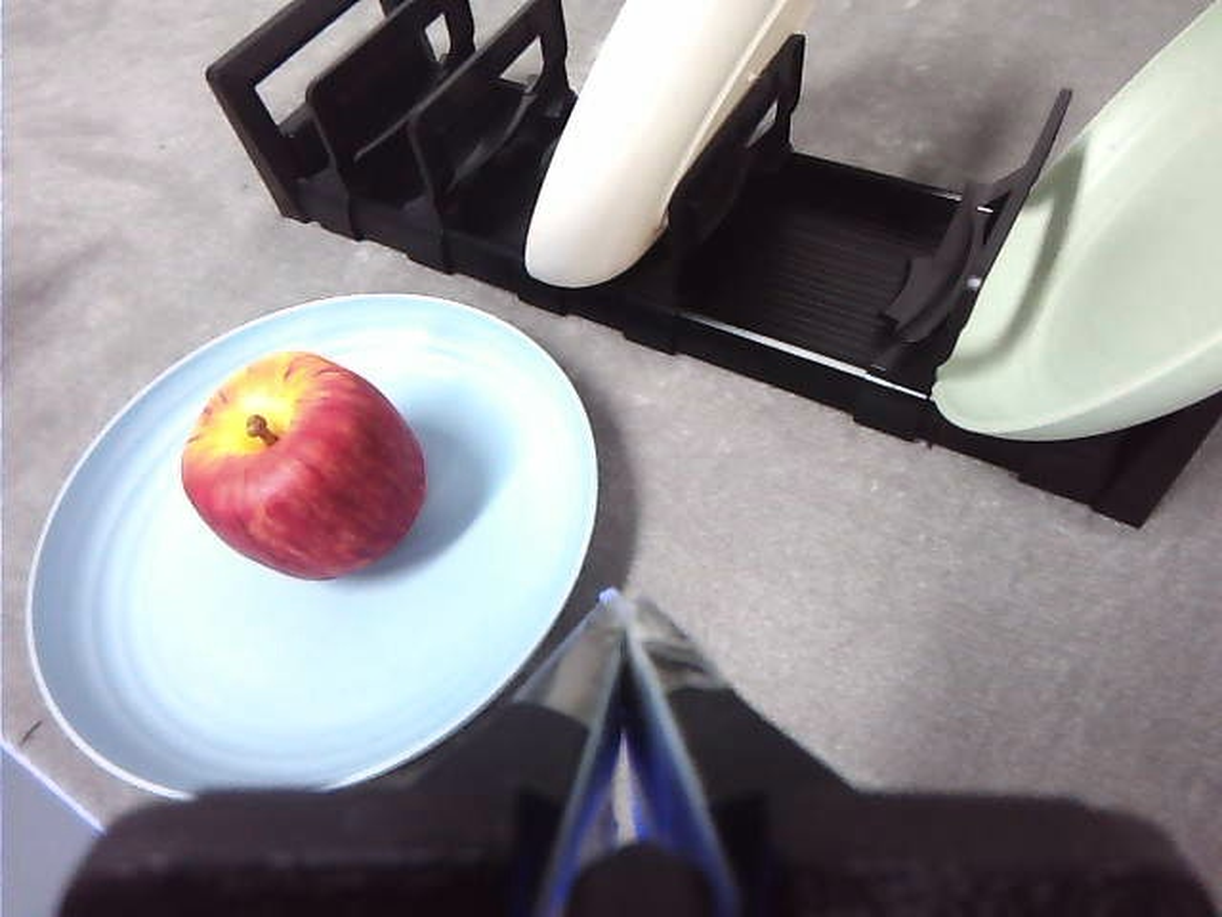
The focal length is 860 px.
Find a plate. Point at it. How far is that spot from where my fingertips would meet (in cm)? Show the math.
Where the fingertips would meet: pixel (625, 621), depth ≈ 13.4 cm
Plate: pixel (476, 574), depth ≈ 30.1 cm
Forward = object depth − fingertip depth = 30.1 − 13.4 = 16.7 cm
Right of the fingertips ≈ -5.2 cm
Down from the fingertips ≈ 1.6 cm
Distance = √(forward² + right² + down²) = √(16.7² + (-5.2)² + 1.6²) = 17.6 cm
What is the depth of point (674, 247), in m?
0.312
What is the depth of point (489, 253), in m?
0.365
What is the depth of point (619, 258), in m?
0.288
